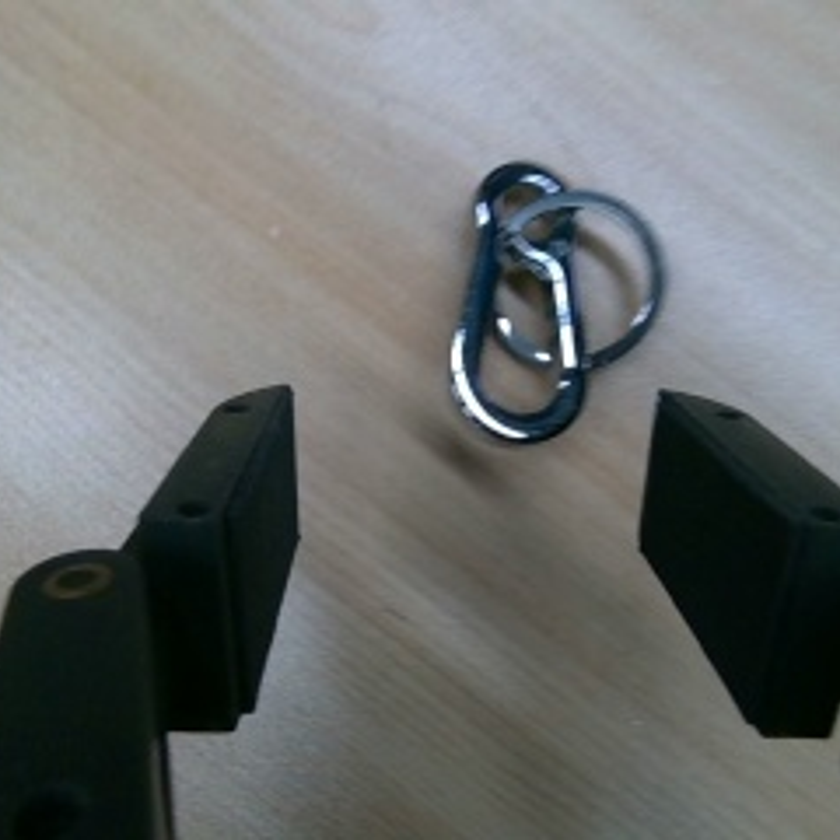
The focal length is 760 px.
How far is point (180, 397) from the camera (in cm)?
13.4
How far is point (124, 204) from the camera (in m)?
0.14
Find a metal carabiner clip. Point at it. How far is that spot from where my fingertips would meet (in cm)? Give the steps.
Where the fingertips would meet: pixel (468, 464), depth ≈ 11.2 cm
Metal carabiner clip: pixel (509, 253), depth ≈ 12.5 cm
Ahead = object depth − fingertip depth = 12.5 − 11.2 = 1.3 cm
Right of the fingertips ≈ 0.8 cm
Down from the fingertips ≈ -3.4 cm
Total distance = √(ahead² + right² + down²) = √(1.3² + 0.8² + (-3.4)²) = 3.7 cm
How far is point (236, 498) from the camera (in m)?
0.07
